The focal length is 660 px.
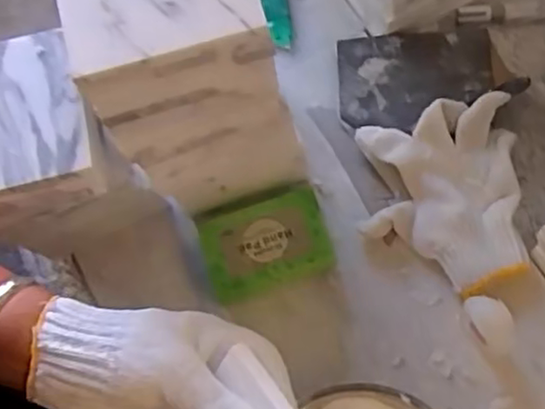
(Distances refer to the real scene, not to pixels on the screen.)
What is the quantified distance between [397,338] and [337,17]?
0.295 metres

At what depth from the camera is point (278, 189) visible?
0.525 metres

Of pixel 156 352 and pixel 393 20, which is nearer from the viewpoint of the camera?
pixel 156 352

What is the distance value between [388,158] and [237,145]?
0.129 m

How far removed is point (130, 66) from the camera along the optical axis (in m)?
0.343

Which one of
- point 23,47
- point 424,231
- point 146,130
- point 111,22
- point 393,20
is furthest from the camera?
point 393,20

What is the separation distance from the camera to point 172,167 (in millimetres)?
443

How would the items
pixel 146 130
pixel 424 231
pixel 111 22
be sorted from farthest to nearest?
1. pixel 424 231
2. pixel 146 130
3. pixel 111 22

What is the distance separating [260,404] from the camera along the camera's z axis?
1.218 feet

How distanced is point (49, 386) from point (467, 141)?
340 millimetres

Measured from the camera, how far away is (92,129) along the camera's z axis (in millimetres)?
421

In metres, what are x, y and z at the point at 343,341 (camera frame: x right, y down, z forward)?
(0.054, 0.103, 0.497)

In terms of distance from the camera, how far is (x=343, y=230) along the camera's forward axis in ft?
1.727

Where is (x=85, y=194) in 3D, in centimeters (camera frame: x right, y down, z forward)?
(-11.3, -0.6, 42.5)

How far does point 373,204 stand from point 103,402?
0.862 ft

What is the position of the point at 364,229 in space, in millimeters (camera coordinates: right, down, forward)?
(72, 19, 512)

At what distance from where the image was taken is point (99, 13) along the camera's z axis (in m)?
0.354

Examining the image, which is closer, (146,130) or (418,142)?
(146,130)

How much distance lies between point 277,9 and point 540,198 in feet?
0.951

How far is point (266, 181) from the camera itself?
515 mm

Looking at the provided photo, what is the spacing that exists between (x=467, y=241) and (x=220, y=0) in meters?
0.260

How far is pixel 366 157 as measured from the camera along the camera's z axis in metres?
0.545
